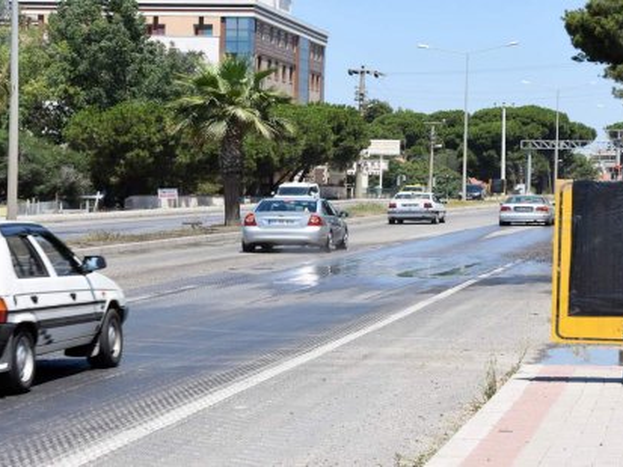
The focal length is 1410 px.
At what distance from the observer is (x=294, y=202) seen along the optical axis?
3462cm

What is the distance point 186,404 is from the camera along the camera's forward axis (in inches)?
405

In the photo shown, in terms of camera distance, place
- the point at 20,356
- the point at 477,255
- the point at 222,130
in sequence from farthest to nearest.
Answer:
the point at 222,130
the point at 477,255
the point at 20,356

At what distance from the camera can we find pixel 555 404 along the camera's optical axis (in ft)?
31.8

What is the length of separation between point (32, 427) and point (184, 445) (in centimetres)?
123

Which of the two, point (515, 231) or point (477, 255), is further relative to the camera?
point (515, 231)

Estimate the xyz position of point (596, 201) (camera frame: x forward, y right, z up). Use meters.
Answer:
(10.74, 2.17, 0.25)

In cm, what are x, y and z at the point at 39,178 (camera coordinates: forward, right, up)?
(7173, -1389, 282)

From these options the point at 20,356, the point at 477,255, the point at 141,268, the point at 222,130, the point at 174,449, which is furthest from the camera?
the point at 222,130

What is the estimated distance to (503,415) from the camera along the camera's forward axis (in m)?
9.14

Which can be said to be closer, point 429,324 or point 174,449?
point 174,449

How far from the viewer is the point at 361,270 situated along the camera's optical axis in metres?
27.3

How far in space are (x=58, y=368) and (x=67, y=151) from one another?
6481cm

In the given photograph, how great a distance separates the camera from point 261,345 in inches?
566

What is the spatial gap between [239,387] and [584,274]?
2.85m

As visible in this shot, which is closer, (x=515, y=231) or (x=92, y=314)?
(x=92, y=314)

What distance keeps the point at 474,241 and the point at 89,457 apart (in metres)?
33.8

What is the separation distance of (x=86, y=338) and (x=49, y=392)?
1.00 meters

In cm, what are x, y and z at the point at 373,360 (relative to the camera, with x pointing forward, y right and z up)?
(1315, 58, -119)

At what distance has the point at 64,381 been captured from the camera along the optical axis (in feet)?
38.0

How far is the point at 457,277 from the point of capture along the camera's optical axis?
25404 mm

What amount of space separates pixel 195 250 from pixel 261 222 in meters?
2.40

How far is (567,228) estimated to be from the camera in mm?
10793
